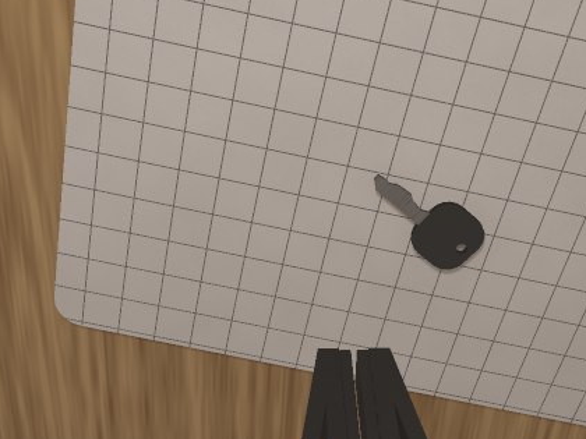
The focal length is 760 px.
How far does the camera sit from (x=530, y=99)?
0.826ft

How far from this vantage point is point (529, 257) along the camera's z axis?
0.905ft

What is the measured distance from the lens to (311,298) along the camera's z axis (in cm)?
28.7

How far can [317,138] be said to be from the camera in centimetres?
26.1

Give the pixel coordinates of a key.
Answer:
[436, 227]

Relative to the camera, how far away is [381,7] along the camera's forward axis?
24.2cm

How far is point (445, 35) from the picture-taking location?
24.4 cm

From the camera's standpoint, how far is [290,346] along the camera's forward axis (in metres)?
0.297
